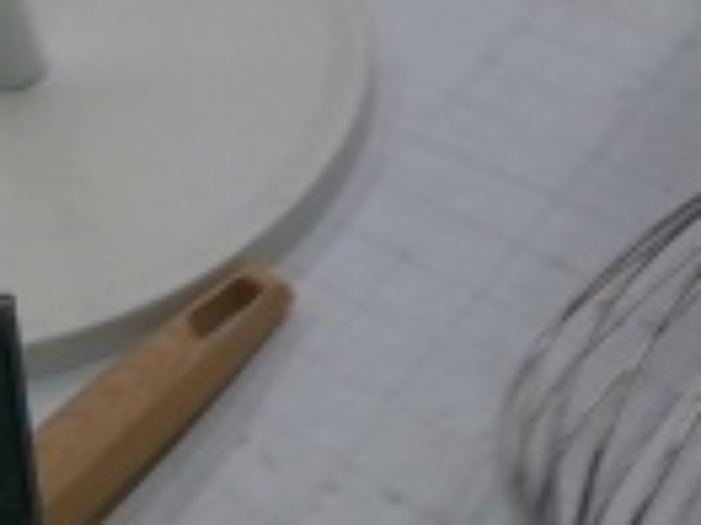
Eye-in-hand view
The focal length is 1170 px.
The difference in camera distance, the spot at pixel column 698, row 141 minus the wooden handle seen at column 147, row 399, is 6.0 cm.
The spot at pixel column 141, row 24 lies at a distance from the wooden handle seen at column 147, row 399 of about 14.4 cm.
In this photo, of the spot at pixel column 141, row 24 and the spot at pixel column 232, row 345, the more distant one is the spot at pixel column 141, row 24.
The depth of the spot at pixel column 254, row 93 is 33.8 cm.
